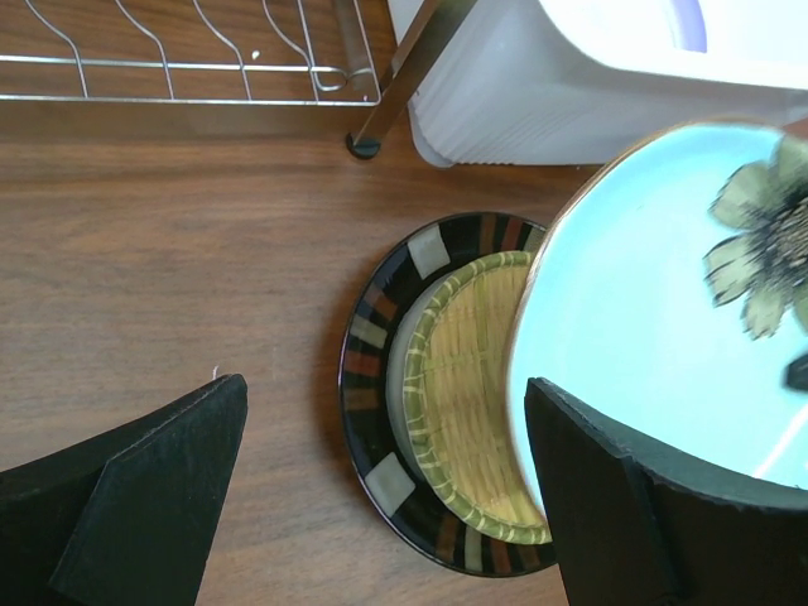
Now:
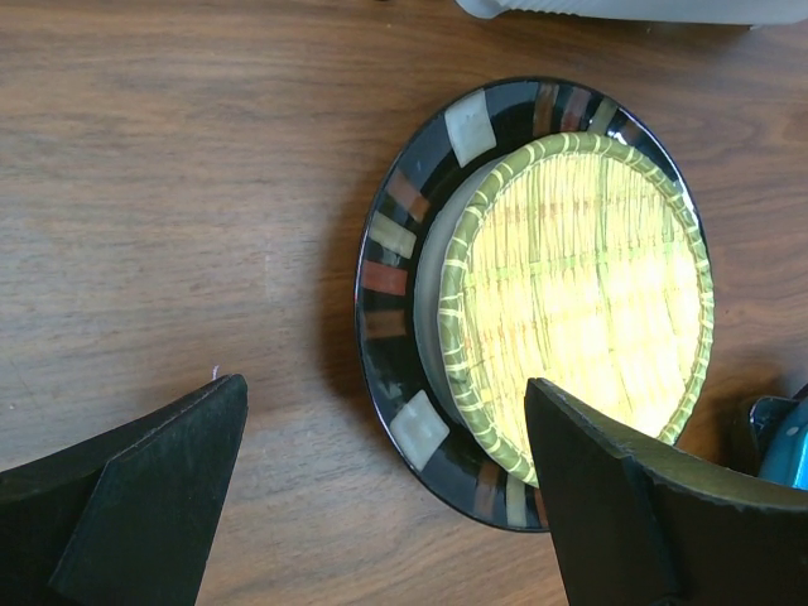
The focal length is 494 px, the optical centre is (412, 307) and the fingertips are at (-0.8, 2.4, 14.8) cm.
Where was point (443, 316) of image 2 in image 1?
[407, 392]
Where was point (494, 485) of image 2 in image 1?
[454, 534]
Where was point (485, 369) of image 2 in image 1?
[443, 435]
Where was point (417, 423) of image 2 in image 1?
[388, 478]
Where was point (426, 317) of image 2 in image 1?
[395, 394]
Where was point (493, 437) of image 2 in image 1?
[448, 490]
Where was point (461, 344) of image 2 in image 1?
[422, 414]
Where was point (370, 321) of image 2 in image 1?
[351, 396]
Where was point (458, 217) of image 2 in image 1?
[419, 317]
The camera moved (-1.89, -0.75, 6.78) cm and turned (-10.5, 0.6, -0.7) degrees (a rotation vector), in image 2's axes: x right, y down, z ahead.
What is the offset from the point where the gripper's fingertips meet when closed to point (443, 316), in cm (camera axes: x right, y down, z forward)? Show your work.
Match in image 1: (407, 392)
Lens distortion: small
With the camera's turn undone = (407, 392) rotated by (10.5, -0.6, 0.7) degrees = (401, 301)
Disparity in x = 401 - 443 = -42 px
Pixels from centre = 401 - 412 = -11 px
Depth = (focal length * move right - pixels from centre * move ahead) / disparity = (494 * (-1.89) - (-11) * 6.78) / (-42) = (-933.66 - (-74.58)) / (-42) = -859.08 / (-42) = 20.5 cm
Right of the camera = (x - centre x) * depth / focal length = (443 - 412) * 20.5 / 494 = 1.3 cm
Down from the camera = (y - centre y) * depth / focal length = (316 - 307) * 20.5 / 494 = 0.4 cm
Offset = (right, down, depth) - fingertips = (1.3, 0.4, 20.5) - (-0.8, 2.4, 14.8) = (2.1, -2.0, 5.7) cm
Would the fingertips close on that exact spot? no
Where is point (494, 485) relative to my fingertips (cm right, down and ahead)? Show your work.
Match in image 1: (454, 534)
Lens distortion: small
With the camera's turn undone = (454, 534) rotated by (10.5, -0.6, 0.7) degrees = (444, 432)
Disparity in y = 432 - 485 = -53 px
Pixels from centre = 432 - 307 = 125 px
Depth = (focal length * move down - pixels from centre * move ahead) / disparity = (494 * (-0.75) - 125 * 6.78) / (-53) = (-370.5 - 847.5) / (-53) = -1218 / (-53) = 23.0 cm
Right of the camera = (x - centre x) * depth / focal length = (494 - 412) * 23.0 / 494 = 3.8 cm
Down from the camera = (y - centre y) * depth / focal length = (485 - 307) * 23.0 / 494 = 8.3 cm
Offset = (right, down, depth) - fingertips = (3.8, 8.3, 23.0) - (-0.8, 2.4, 14.8) = (4.6, 5.9, 8.2) cm
Would the fingertips close on that exact spot? no
